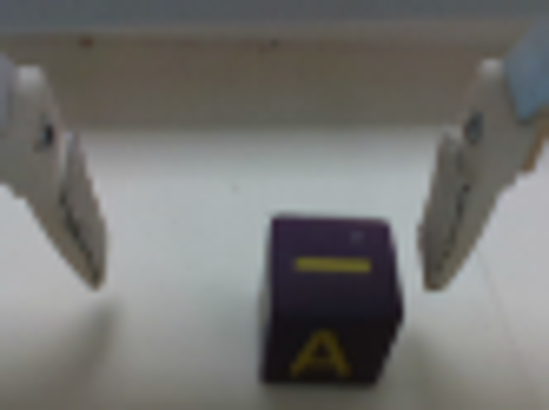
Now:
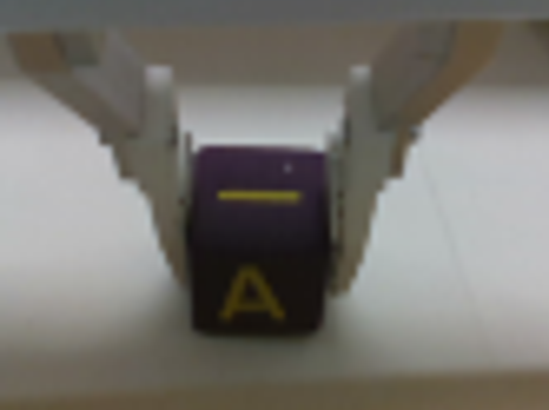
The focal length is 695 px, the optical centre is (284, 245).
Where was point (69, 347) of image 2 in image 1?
[138, 386]
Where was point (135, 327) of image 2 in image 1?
[197, 367]
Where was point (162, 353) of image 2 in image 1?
[222, 392]
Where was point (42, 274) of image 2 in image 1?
[111, 317]
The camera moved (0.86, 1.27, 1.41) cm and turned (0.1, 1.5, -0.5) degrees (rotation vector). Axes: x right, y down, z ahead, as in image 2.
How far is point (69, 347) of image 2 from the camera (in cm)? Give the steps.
In image 1: (138, 386)
Lens distortion: small
With the camera's turn undone = (138, 386) rotated by (-0.1, -1.5, 0.5) degrees = (118, 387)
Disparity in x = 118 - 69 = 49 px
Pixels from centre = 118 - 284 = -166 px
Depth = (focal length · move right - pixels from centre · move ahead) / disparity = (695 · 0.86 - (-166) · 1.41) / 49 = (597.7 - (-234.06)) / 49 = 831.76 / 49 = 17.0 cm
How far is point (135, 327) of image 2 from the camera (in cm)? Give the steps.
In image 1: (197, 367)
Lens distortion: small
With the camera's turn undone = (197, 367) rotated by (-0.1, -1.5, 0.5) degrees = (177, 368)
Disparity in x = 177 - 135 = 42 px
Pixels from centre = 177 - 284 = -107 px
Depth = (focal length · move right - pixels from centre · move ahead) / disparity = (695 · 0.86 - (-107) · 1.41) / 42 = (597.7 - (-150.87)) / 42 = 748.57 / 42 = 17.8 cm
